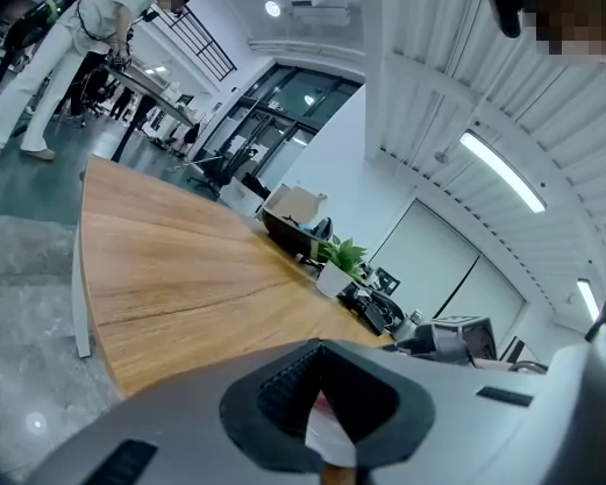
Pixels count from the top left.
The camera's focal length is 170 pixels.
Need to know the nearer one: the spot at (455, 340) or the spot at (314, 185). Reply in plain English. The spot at (455, 340) is closest.
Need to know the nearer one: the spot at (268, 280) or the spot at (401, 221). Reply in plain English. The spot at (268, 280) is closest.
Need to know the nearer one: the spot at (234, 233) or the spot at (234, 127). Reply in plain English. The spot at (234, 233) is closest.
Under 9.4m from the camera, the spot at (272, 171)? yes
